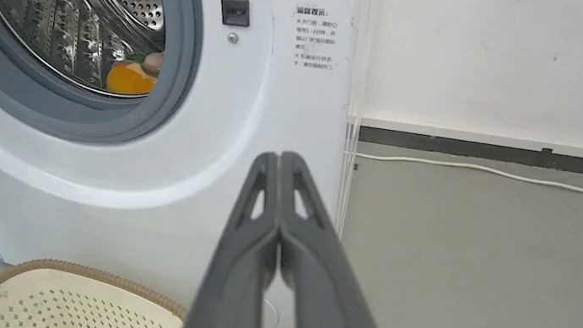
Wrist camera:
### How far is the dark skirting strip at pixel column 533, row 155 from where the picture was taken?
88.8 cm

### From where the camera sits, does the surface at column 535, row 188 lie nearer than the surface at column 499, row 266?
no

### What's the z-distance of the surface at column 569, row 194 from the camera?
85.5 cm

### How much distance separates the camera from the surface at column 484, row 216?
81.3 cm

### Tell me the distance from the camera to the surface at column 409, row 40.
81.1 cm

